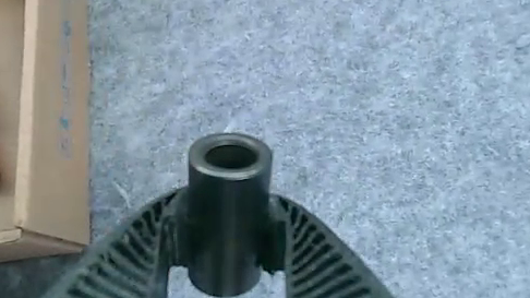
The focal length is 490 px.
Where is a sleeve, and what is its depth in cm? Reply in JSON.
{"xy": [228, 197], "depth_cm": 10.6}
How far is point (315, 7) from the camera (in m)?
0.243
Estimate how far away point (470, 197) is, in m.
0.204
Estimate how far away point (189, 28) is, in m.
0.243
